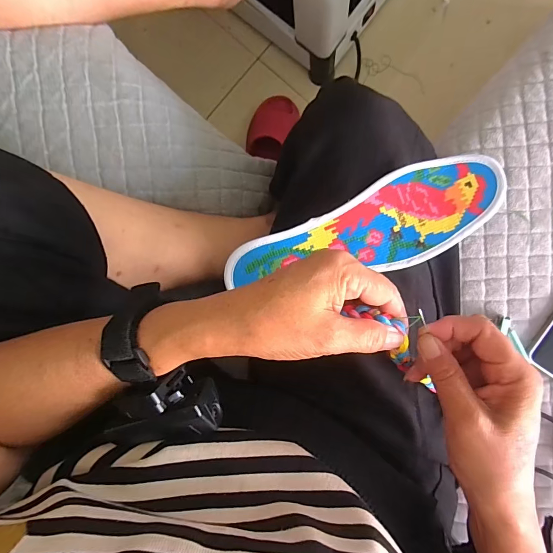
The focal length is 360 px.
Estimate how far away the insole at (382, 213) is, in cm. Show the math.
Endpoints: (226, 290), (494, 161)
True span ~ 25.6 cm
Span in pixels = sqrt((494 - 226)**2 + (290 - 161)**2) = 297 px
Distance = focal length * true span / span in pixels = 360 * 25.6 / 297 = 31.0 cm
